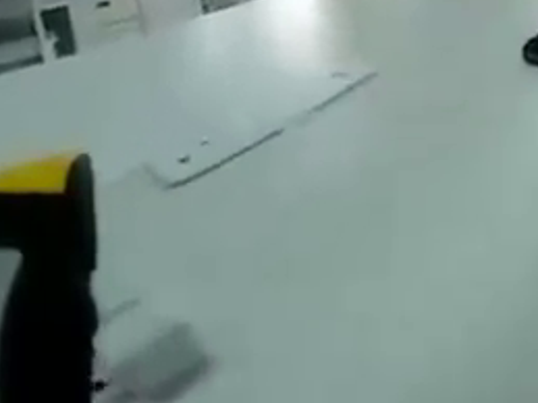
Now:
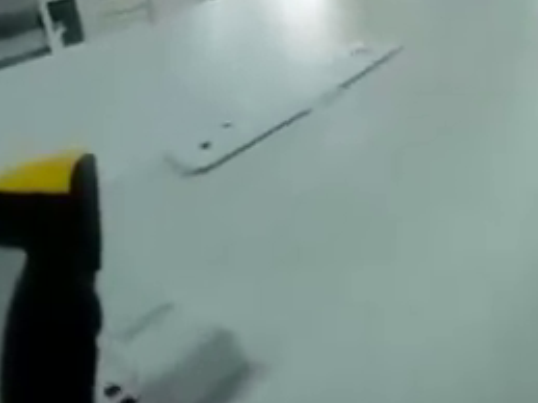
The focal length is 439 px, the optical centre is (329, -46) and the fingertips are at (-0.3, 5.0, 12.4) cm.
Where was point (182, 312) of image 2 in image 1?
[148, 307]
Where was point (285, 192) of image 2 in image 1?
[257, 205]
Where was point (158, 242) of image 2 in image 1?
[139, 245]
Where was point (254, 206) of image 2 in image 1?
[227, 217]
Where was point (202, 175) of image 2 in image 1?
[180, 187]
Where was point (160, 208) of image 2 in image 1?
[146, 216]
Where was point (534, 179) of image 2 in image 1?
[512, 201]
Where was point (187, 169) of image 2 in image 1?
[167, 182]
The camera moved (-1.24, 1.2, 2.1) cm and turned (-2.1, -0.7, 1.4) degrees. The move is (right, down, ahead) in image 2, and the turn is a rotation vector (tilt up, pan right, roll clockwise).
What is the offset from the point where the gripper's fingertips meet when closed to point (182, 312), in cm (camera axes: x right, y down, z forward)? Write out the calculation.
Same point in image 1: (148, 307)
Lens distortion: too large to triangulate
Depth by eye ≈ 15.9 cm
Right of the camera ≈ -7.6 cm
Down from the camera ≈ 18.4 cm
Offset = (right, down, depth) − fingertips = (-7.6, 18.4, 15.9) − (-0.3, 5.0, 12.4) = (-7.3, 13.4, 3.5) cm
Would closing now pinch that exact spot? no
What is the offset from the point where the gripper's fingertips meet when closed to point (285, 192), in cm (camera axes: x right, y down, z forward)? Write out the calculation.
Same point in image 1: (257, 205)
Lens distortion: too large to triangulate
Depth by eye ≈ 26.9 cm
Right of the camera ≈ -3.0 cm
Down from the camera ≈ 16.4 cm
Offset = (right, down, depth) − fingertips = (-3.0, 16.4, 26.9) − (-0.3, 5.0, 12.4) = (-2.7, 11.4, 14.5) cm
Would closing now pinch that exact spot? no
